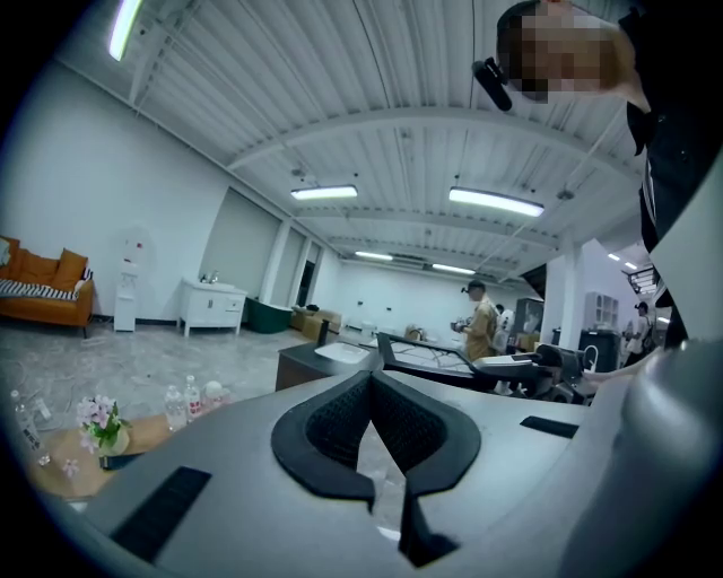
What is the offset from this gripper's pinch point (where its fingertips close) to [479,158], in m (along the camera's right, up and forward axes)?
(1.293, 1.535, 1.334)

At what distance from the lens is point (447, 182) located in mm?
2008

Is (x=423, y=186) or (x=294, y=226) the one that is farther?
(x=294, y=226)

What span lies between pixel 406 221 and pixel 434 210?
0.554 metres

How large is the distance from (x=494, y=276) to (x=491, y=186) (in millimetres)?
3621

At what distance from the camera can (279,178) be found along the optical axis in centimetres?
260.7

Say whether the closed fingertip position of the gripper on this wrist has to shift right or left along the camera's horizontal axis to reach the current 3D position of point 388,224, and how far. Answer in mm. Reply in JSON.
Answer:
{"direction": "right", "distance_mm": 511}

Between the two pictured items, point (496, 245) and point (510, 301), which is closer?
point (496, 245)

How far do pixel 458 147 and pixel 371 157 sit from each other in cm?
108.0

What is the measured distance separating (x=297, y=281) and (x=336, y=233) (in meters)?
1.844

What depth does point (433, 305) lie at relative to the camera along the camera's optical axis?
5090mm

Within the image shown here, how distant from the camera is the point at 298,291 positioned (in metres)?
4.989

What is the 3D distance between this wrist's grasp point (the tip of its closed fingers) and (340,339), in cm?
146.6

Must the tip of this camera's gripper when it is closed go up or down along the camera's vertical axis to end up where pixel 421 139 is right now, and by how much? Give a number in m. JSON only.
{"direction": "up", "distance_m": 1.683}

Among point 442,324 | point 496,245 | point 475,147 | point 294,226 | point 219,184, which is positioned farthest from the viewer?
point 442,324

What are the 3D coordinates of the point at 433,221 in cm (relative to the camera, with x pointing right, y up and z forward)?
(123.1, 120.7, 286.1)

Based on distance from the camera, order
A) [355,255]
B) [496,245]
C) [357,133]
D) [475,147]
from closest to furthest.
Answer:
1. [475,147]
2. [357,133]
3. [496,245]
4. [355,255]

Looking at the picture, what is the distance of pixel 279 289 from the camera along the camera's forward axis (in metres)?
4.322

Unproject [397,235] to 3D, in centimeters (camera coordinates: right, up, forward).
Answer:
(81.5, 135.9, 422.8)

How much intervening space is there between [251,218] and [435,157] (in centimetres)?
356.2

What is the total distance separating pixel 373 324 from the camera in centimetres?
545.9

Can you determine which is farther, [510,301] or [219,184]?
[510,301]

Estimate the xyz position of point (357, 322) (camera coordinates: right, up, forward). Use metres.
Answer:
(-0.258, -1.141, 5.594)

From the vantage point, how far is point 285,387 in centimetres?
83.2

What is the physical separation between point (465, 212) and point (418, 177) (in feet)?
3.703

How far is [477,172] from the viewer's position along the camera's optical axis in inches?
64.89

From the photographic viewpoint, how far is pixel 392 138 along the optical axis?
1.546 m
